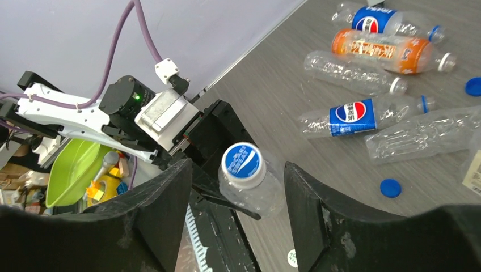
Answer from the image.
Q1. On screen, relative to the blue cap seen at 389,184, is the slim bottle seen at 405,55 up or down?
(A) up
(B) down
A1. (A)

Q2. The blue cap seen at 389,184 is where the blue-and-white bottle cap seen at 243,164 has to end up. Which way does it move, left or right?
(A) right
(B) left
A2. (A)

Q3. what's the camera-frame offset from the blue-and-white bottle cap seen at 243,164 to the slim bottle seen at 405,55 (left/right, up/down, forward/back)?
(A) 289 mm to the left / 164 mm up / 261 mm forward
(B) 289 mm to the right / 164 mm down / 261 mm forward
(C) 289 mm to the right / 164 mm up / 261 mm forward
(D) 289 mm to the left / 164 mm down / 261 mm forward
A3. (C)

